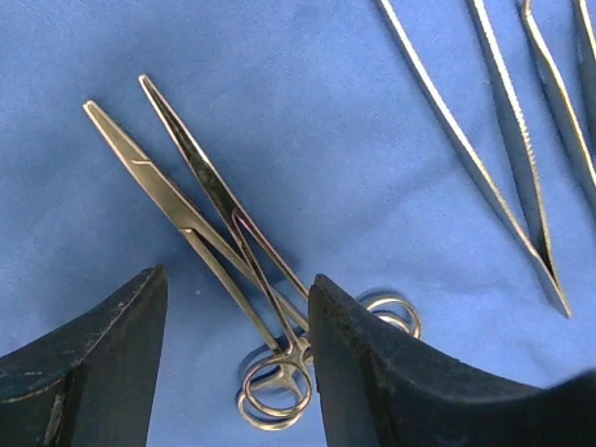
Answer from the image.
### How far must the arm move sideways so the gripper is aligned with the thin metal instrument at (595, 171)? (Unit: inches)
4.1 right

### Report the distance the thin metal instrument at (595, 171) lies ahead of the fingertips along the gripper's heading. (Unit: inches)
0.9

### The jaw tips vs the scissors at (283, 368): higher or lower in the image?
higher

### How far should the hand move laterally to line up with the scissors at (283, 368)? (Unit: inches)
0.7 right

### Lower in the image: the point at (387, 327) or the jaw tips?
the point at (387, 327)

